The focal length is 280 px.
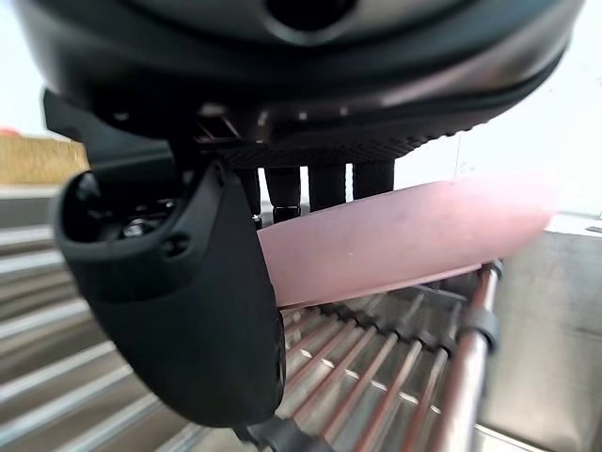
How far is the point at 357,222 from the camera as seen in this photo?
0.09 metres

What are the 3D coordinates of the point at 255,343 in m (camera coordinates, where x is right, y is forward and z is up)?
(-0.013, 0.069, -0.027)

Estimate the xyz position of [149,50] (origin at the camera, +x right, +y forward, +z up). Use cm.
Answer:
(-2.2, 4.0, 2.6)

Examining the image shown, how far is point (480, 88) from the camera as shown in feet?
0.16

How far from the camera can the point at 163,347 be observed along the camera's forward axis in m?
0.06

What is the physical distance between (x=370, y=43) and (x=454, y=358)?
12.7 centimetres

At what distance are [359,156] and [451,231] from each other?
1.44 inches

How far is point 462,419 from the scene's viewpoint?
0.309 feet

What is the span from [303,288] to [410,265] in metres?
0.04

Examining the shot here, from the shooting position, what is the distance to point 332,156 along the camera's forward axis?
9.0cm

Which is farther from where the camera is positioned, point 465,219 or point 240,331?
point 465,219

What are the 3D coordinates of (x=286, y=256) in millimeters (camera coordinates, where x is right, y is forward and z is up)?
(-7, 90, -8)

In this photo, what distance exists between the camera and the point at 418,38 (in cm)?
4.1

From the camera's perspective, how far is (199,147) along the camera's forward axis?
2.34 inches

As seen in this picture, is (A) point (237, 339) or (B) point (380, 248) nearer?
(A) point (237, 339)

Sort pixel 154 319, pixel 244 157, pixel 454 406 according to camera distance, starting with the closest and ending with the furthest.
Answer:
pixel 154 319 < pixel 244 157 < pixel 454 406

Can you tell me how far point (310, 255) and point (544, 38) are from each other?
7.0 cm

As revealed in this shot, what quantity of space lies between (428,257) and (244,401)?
0.07 metres

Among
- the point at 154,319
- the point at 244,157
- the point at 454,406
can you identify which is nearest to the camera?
the point at 154,319

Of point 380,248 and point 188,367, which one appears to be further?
point 380,248

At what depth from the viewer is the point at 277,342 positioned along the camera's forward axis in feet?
0.26

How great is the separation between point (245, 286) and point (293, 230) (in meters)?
0.03

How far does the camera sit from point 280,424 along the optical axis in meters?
0.14
